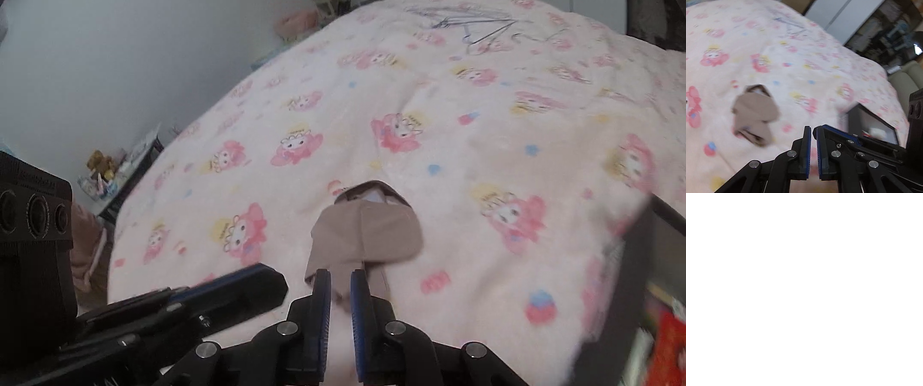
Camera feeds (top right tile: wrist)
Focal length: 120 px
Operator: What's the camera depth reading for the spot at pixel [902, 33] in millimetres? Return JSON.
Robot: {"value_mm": 1373}
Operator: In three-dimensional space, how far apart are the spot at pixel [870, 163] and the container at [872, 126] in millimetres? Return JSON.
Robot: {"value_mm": 429}
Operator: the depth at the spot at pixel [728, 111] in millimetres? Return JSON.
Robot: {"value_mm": 223}
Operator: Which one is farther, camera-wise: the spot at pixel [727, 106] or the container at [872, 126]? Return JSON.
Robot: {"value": "container at [872, 126]"}
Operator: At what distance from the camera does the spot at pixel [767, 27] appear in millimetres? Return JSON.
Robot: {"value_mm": 483}
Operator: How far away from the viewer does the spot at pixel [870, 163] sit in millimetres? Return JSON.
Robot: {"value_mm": 63}
